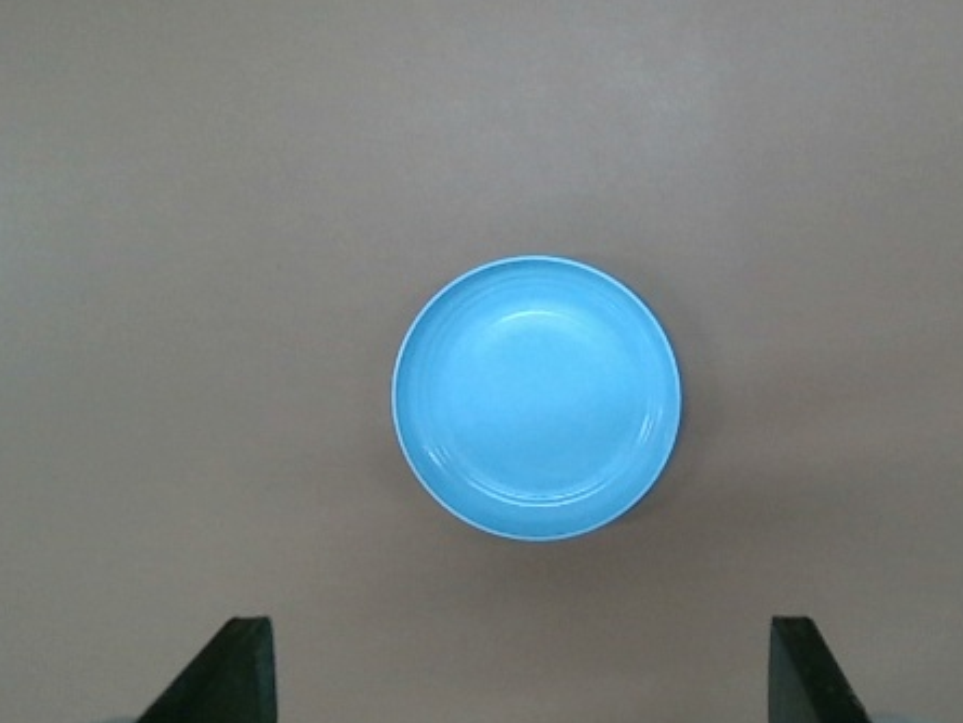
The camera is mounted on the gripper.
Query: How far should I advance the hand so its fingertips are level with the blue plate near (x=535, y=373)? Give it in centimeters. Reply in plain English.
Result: The axial distance from the jaws to the blue plate near (x=535, y=373) is 42.5 cm.
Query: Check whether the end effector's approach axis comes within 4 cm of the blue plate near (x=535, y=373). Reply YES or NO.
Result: YES
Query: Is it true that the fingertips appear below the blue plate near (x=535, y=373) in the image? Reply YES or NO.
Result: YES.
